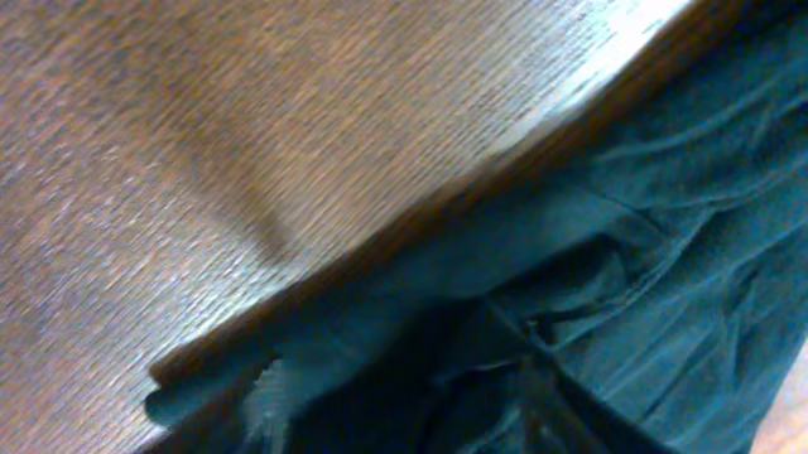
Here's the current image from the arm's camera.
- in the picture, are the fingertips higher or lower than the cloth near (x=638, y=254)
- Lower
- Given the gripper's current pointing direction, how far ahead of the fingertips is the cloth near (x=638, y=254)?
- About 39 mm
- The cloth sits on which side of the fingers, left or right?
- Right
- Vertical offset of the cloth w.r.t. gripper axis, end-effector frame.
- 10 mm up
